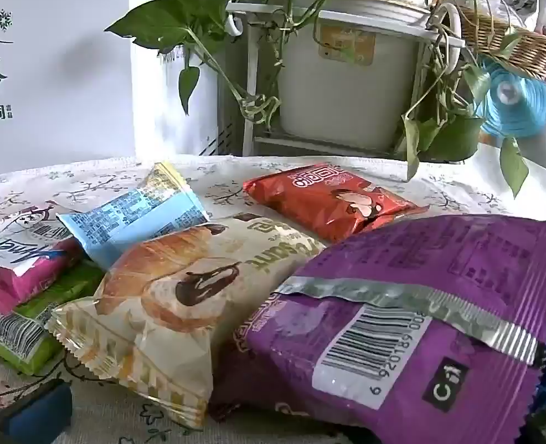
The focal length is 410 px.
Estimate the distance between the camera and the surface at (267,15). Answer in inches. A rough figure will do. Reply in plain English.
Maybe 13 inches.
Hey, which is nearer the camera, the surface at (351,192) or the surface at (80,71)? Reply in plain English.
It's the surface at (351,192).
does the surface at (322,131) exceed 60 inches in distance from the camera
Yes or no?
no
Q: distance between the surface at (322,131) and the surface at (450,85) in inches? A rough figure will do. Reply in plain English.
They're about 12 inches apart.
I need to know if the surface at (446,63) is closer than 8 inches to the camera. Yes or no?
no
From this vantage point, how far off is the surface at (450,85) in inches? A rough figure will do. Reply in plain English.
The surface at (450,85) sits about 14 inches away.
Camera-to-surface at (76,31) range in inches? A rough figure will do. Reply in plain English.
Roughly 13 inches from the viewpoint.
